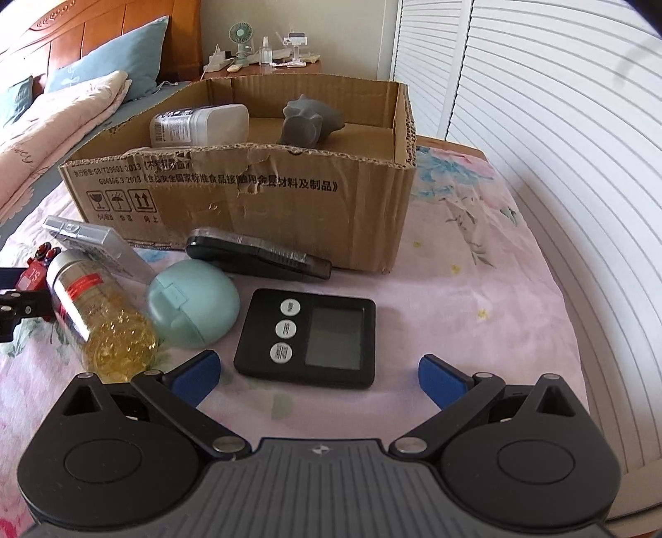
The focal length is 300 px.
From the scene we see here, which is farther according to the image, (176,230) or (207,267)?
(176,230)

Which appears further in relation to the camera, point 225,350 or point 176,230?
point 176,230

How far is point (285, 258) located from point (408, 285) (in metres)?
0.077

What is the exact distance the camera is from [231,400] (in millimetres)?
137

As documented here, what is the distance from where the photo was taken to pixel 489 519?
0.033 meters

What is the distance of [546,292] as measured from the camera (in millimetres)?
178

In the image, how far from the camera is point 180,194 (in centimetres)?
16.4

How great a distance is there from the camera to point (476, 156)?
33.2 centimetres

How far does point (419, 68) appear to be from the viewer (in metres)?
0.810

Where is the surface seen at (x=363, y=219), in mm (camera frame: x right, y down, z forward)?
(22, -33, 155)

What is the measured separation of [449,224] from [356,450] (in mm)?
213

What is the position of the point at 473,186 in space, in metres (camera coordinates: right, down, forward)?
(0.153, -0.097, 0.269)

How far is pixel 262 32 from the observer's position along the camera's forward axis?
3.308ft

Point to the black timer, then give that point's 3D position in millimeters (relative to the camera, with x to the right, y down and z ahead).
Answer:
(308, 337), at (-6, 27, 153)

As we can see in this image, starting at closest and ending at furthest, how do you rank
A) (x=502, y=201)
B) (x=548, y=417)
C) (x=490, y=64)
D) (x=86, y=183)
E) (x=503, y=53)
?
(x=548, y=417) → (x=86, y=183) → (x=502, y=201) → (x=503, y=53) → (x=490, y=64)

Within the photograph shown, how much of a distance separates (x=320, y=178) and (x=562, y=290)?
1.172ft

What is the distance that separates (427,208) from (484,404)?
0.654ft

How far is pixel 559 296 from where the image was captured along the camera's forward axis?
0.177m
